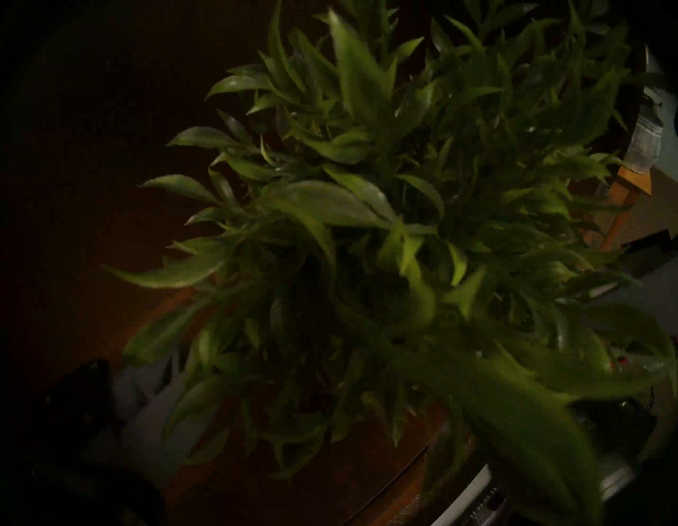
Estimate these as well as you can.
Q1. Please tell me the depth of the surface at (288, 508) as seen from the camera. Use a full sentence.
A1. The surface at (288, 508) sits 0.155 meters from the camera.

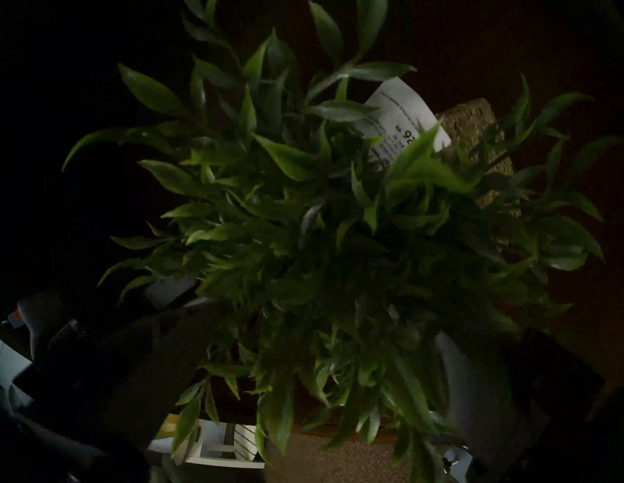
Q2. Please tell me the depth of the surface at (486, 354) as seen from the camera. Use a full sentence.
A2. The surface at (486, 354) sits 0.061 meters from the camera.

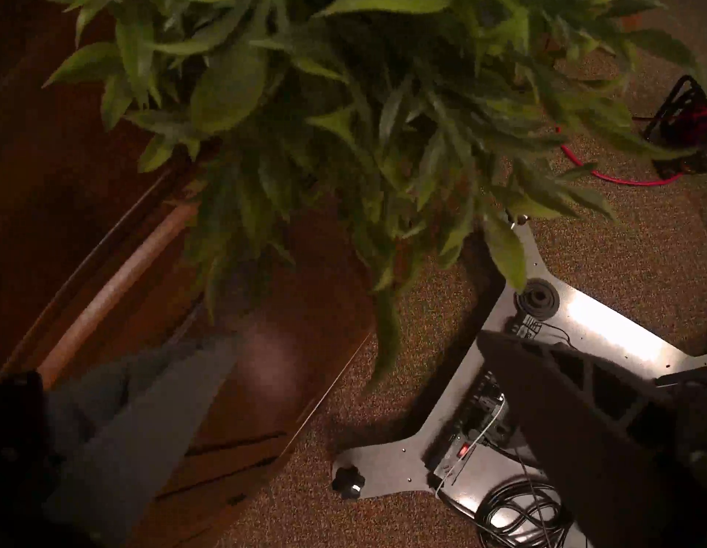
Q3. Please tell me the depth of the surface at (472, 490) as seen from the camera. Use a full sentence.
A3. The surface at (472, 490) sits 0.671 meters from the camera.

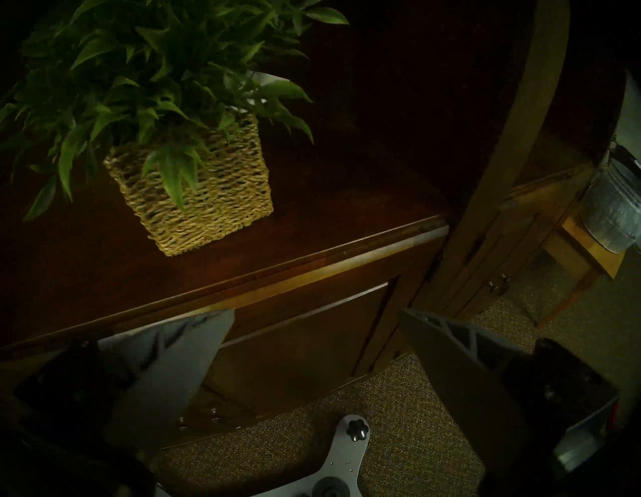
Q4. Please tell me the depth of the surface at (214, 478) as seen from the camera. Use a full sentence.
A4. The surface at (214, 478) sits 0.617 meters from the camera.

